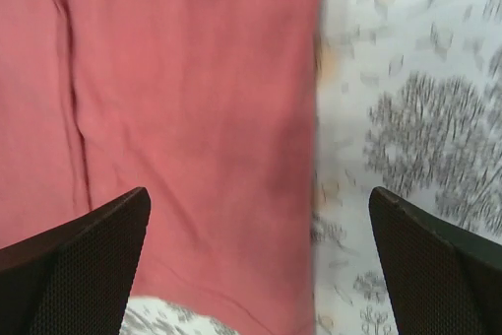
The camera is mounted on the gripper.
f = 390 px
Are you pointing at the cloth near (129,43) closely enough that the miss is under 3 cm? Yes or no?
Answer: no
